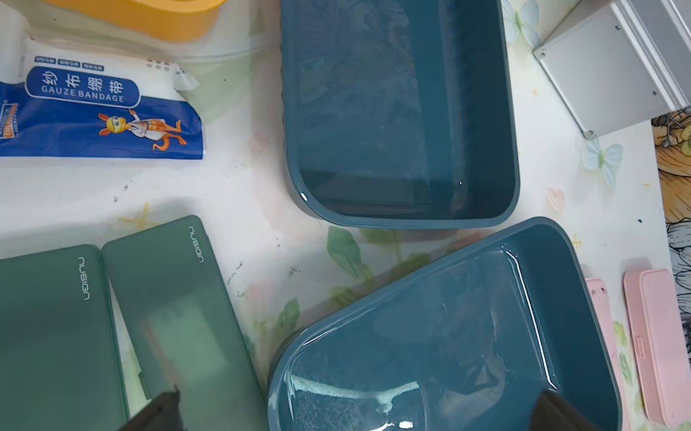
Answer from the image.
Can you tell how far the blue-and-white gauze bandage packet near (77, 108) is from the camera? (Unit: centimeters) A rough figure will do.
26 centimeters

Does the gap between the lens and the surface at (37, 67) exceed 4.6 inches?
yes

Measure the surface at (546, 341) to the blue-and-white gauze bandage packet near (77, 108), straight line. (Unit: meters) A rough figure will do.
0.51 meters

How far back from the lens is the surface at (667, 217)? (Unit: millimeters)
657 millimeters

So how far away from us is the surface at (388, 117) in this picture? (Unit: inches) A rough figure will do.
15 inches

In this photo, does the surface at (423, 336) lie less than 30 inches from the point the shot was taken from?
yes

